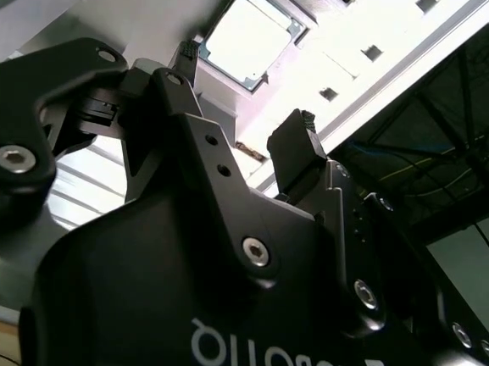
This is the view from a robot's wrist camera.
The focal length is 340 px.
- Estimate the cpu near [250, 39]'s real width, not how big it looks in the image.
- 4.3 centimetres.
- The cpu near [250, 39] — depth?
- 20.9 centimetres.
